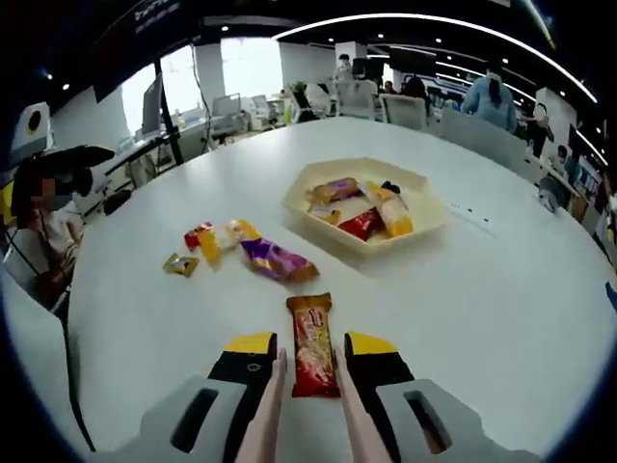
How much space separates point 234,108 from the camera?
2250 millimetres

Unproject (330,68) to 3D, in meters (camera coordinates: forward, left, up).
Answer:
(4.750, -0.568, 5.387)

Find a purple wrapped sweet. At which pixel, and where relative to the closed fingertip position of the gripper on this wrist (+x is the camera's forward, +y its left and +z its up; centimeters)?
(275, 258), offset (5.0, 4.4, 3.7)

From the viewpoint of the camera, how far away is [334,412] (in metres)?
0.099

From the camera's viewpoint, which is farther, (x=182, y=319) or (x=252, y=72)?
(x=252, y=72)

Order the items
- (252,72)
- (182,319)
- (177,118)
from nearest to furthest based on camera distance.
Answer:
(182,319) < (177,118) < (252,72)

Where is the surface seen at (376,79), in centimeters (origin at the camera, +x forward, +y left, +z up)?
(160.8, -68.6, 169.9)

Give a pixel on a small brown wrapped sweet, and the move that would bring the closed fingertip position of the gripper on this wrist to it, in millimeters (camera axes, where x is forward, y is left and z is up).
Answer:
[178, 262], offset (65, 161, 28)

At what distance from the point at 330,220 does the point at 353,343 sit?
159 millimetres

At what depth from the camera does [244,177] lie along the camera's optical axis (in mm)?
364

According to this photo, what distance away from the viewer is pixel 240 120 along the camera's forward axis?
217.9 cm

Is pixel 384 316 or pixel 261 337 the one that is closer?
pixel 261 337

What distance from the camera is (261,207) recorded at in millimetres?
279

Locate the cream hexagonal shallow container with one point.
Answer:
(424, 228)

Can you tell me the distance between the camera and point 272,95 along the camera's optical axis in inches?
152.88

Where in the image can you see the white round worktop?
(502,318)

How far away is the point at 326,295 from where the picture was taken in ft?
0.532

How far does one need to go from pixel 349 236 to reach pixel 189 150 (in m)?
2.547

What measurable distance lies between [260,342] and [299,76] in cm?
630.7

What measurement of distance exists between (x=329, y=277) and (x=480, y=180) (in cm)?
47.4

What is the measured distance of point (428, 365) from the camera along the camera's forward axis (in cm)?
11.6
